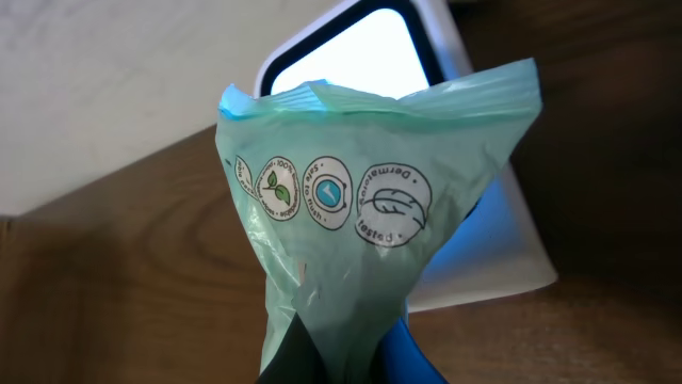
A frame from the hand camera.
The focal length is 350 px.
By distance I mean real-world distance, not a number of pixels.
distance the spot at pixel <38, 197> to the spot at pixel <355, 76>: 23.9 in
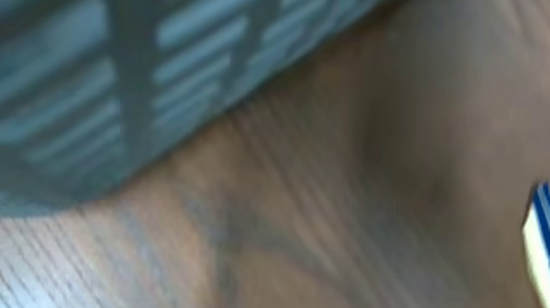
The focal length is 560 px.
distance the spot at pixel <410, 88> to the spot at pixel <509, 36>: 2.9 in
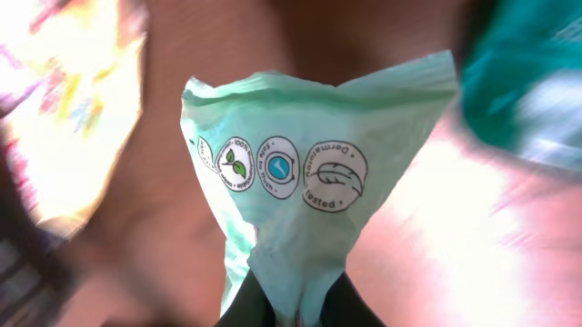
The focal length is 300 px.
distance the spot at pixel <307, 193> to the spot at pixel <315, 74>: 3.5 in
